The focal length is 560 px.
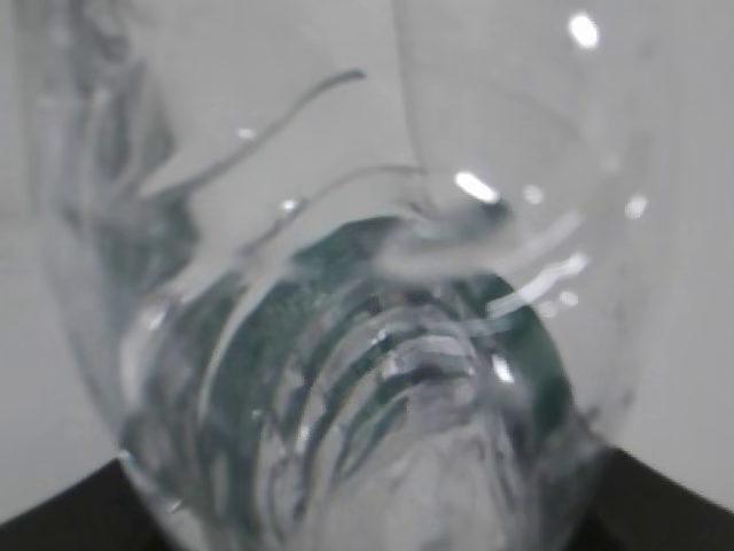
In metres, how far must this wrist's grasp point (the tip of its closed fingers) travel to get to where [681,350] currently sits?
0.351

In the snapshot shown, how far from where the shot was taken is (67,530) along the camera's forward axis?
2.44 inches

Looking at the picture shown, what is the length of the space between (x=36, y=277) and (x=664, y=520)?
0.231 metres

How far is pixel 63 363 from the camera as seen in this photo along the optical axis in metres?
0.228

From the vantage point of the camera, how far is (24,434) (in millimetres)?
212

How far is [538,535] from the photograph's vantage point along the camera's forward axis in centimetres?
8.4

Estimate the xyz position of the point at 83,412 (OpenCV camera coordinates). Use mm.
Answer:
(-117, 65, 232)

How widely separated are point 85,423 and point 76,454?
12 mm

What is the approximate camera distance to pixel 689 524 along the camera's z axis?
62 millimetres

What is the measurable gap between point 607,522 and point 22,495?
0.714 ft

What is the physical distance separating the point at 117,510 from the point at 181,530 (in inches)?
0.40

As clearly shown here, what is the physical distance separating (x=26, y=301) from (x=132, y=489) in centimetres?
18.1

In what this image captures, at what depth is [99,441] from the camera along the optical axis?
9.30 inches

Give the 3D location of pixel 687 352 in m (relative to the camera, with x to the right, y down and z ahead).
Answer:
(0.220, 0.068, 0.393)

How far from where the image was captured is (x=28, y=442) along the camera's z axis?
8.35 inches

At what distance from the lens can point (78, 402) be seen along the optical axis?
9.11 inches

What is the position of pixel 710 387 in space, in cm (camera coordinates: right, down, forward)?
(23.6, 9.2, 39.3)

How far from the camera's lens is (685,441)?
40.3 centimetres
